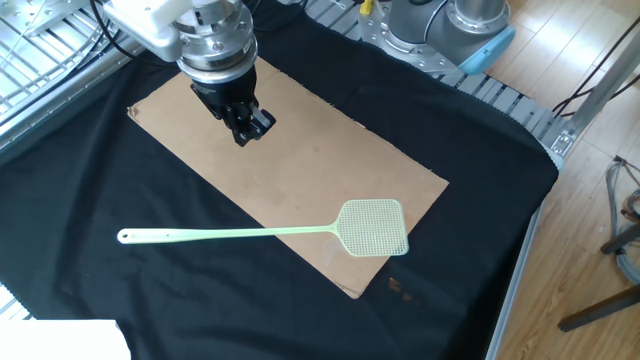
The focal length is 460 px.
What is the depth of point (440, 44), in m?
0.91
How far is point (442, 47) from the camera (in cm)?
91.1
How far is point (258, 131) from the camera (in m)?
0.57
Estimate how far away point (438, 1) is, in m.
0.89
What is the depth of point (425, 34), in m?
0.93
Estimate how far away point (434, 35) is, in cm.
90.9
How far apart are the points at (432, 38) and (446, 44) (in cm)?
3.6
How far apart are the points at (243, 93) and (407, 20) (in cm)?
54.3
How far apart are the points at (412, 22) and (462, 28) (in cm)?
13.0
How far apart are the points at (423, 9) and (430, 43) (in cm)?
6.9
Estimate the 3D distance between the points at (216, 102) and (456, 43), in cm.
53.5
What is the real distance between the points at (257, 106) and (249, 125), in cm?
5.5
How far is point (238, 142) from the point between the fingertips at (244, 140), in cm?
1.2
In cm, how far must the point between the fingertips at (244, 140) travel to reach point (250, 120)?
5.3
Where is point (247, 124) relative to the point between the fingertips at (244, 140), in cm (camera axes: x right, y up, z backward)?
1.2, 1.7, 5.1
